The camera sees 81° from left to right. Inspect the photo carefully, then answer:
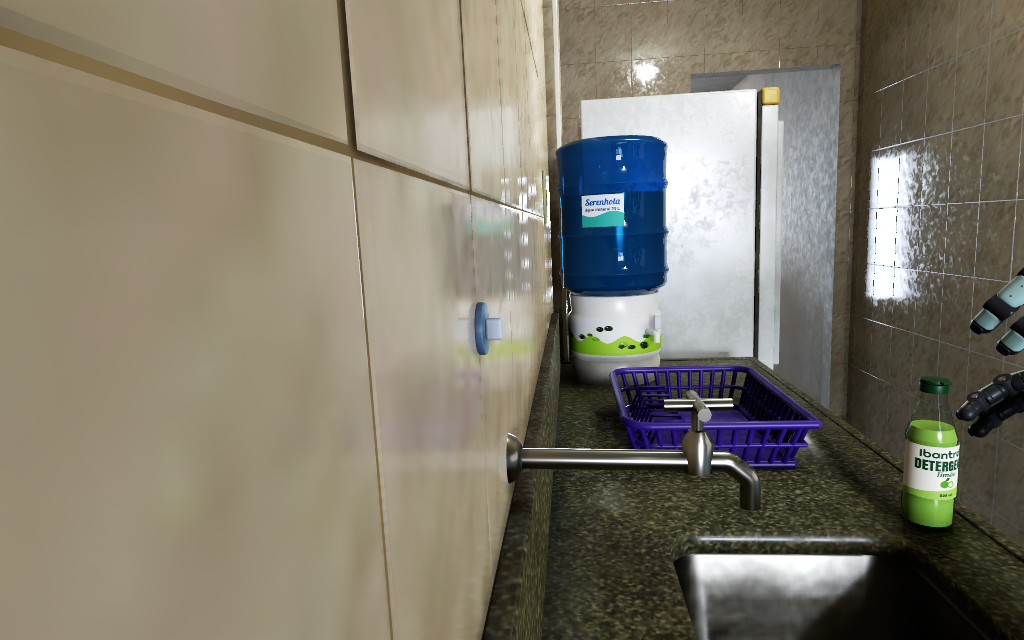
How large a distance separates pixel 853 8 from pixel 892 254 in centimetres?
139.2

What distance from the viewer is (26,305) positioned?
0.067 meters

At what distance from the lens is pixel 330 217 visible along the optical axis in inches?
6.06

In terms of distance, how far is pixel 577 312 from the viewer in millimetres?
1552

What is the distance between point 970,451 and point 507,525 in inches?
109.76

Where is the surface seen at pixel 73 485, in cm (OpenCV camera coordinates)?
(-5.3, 2.0, 7.3)

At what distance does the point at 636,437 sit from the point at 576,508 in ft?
0.920

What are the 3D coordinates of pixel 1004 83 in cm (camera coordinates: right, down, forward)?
(182.5, -87.6, 224.1)

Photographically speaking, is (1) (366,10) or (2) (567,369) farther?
(2) (567,369)

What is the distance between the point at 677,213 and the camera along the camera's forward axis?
186.8 cm

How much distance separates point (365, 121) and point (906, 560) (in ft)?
2.785

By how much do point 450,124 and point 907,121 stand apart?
10.896 ft

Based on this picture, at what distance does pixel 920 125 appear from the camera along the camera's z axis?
2.781 m

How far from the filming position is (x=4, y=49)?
0.066 meters

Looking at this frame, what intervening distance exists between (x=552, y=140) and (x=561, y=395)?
2.572 ft

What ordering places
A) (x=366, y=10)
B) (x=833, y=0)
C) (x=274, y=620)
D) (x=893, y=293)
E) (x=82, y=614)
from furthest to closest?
1. (x=833, y=0)
2. (x=893, y=293)
3. (x=366, y=10)
4. (x=274, y=620)
5. (x=82, y=614)

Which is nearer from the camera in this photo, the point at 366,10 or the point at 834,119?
the point at 366,10

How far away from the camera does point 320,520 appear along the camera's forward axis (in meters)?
0.142

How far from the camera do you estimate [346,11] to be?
0.168 meters

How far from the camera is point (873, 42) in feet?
10.440

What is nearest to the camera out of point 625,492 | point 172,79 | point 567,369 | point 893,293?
point 172,79

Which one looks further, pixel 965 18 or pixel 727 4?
pixel 727 4

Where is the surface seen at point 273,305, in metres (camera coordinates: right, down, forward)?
(-0.049, -0.003, 0.123)
